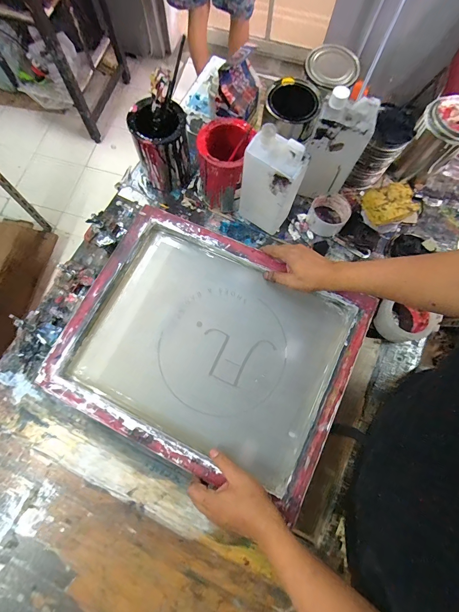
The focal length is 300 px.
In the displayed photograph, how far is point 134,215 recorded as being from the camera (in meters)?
0.674

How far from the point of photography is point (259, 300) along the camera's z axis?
1.927 ft

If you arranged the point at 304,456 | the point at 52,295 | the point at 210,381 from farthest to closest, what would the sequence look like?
the point at 52,295
the point at 210,381
the point at 304,456

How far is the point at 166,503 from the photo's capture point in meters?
0.532

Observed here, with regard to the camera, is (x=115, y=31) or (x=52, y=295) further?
(x=115, y=31)

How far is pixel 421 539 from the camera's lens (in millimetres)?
487

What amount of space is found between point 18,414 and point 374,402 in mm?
690

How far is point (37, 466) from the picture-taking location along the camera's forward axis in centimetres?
54.5

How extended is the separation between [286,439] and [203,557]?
9.73 inches

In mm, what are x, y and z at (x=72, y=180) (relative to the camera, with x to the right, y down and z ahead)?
(-877, -702, 1667)

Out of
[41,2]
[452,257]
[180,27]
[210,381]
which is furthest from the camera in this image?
[180,27]

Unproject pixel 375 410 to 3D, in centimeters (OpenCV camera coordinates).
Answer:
(28.7, 20.6, 58.8)

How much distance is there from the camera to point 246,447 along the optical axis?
1.707 feet

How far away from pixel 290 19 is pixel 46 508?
2.431m

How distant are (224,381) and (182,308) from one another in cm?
16.4

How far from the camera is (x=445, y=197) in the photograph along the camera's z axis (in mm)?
720

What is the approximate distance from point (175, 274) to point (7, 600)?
0.614m

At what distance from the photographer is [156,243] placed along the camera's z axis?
0.637 metres

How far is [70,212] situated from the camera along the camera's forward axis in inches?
64.63

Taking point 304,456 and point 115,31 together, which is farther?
point 115,31

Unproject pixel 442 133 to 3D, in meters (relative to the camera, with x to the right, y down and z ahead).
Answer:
(0.420, -0.340, 0.587)

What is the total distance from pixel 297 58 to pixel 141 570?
8.258 feet

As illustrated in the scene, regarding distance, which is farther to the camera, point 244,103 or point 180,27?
point 180,27
